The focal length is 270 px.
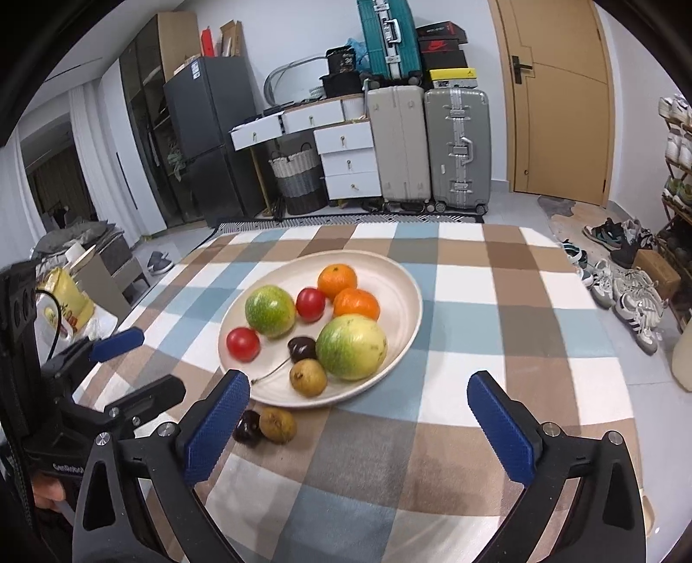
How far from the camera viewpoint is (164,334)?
11.46 inches

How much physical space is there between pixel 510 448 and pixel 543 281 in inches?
10.04

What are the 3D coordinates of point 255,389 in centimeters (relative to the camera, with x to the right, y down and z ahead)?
(-8.5, 7.3, 19.9)

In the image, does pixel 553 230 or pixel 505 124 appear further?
pixel 505 124

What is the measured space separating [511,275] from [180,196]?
275.6 cm

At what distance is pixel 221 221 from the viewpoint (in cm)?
195.7

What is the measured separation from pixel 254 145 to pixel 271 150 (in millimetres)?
244

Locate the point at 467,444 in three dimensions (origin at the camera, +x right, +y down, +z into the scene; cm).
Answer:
(7.2, 9.7, 14.8)

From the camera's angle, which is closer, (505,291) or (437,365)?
(437,365)

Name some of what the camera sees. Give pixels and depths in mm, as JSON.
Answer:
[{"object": "brown fruit", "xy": [278, 425], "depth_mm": 159}, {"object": "dark cherry", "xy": [248, 427], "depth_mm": 162}, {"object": "cream plate", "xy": [407, 282], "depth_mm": 250}]

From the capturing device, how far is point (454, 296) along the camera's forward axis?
25.9 cm

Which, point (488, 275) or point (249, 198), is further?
point (249, 198)

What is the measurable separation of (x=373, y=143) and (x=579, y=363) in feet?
4.84

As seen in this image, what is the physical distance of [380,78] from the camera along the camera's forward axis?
42.12 inches

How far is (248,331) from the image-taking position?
22.6 cm

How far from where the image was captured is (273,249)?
0.41m

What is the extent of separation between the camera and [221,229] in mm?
1888

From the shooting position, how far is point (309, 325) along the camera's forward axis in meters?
0.26
